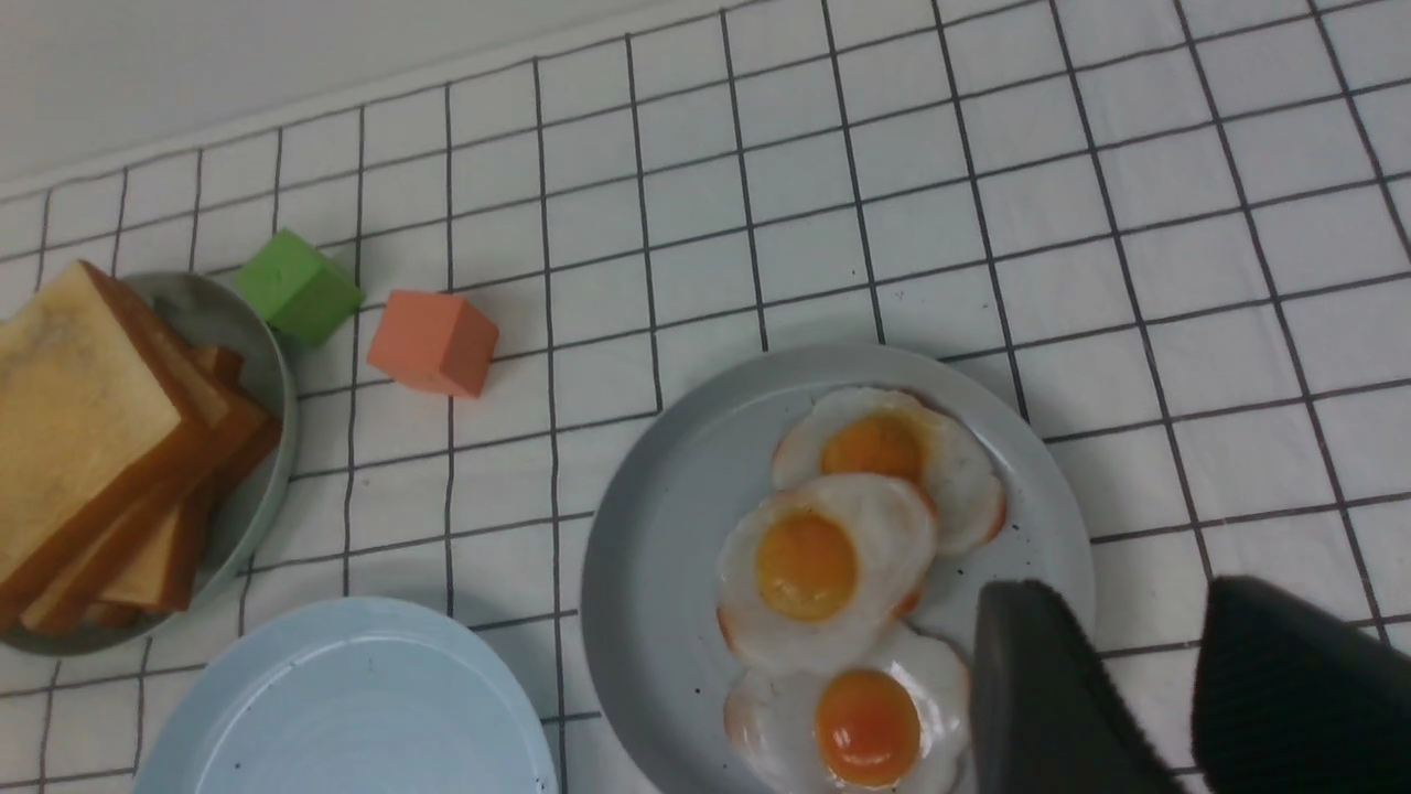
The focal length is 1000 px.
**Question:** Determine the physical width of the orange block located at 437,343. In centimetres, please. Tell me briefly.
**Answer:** About 4.8 cm.

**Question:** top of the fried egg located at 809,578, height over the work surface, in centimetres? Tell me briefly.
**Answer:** Its top is 2.2 cm up.

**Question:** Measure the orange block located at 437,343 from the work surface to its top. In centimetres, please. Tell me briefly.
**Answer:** It stands 3.5 cm high.

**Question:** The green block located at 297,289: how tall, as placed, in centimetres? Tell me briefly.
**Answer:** It stands 3.5 cm high.

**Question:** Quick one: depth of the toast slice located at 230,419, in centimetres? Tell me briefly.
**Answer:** Somewhere near 41.4 cm.

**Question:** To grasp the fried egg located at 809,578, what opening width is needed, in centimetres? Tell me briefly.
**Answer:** 7.7 cm wide.

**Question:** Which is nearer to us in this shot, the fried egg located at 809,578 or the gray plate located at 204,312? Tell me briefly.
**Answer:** Pretty sure it's the fried egg.

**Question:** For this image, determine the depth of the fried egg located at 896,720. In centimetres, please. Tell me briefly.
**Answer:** The camera is 34.7 cm from the fried egg located at 896,720.

